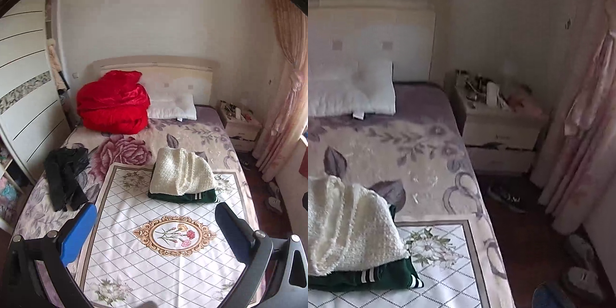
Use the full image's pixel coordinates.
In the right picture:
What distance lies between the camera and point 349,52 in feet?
4.54

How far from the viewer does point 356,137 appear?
3.610 feet

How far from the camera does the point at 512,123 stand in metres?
1.58

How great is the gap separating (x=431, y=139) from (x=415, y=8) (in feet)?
2.38

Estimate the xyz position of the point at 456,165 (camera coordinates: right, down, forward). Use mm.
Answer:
(-20, 43, 1079)

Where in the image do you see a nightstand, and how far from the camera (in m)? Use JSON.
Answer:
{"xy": [498, 129], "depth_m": 1.583}

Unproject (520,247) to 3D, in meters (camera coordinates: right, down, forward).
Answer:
(0.284, 0.424, 1.350)

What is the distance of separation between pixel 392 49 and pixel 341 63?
0.27 m

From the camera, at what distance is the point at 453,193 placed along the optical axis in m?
0.95

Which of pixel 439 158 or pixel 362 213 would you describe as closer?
pixel 362 213

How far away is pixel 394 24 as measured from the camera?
1.38 meters

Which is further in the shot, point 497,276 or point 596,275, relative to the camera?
point 596,275

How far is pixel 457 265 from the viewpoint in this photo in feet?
2.37

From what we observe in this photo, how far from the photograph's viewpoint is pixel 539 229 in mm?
1477

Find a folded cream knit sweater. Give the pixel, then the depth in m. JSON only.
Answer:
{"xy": [334, 227], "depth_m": 0.599}

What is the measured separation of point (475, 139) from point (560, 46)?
2.701 ft

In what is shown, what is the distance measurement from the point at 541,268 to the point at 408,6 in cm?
139.5

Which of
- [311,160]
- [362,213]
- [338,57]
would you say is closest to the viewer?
[362,213]

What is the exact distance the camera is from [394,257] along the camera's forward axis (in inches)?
23.73
